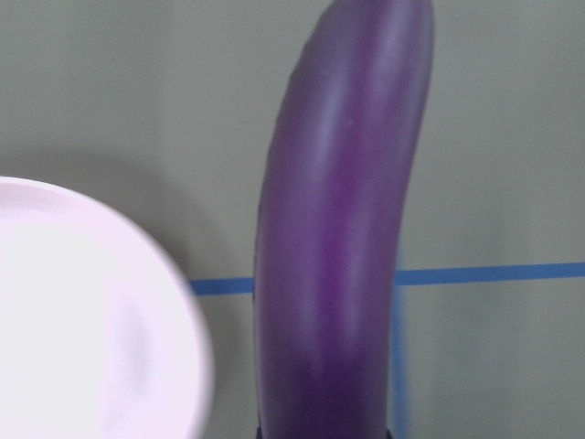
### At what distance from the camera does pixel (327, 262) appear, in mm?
91

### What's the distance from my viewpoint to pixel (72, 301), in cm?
23.4

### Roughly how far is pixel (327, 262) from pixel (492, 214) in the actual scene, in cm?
18.8

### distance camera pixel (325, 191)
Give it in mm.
89

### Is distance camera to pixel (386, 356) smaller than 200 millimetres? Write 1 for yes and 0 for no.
1

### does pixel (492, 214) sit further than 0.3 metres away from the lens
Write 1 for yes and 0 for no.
0

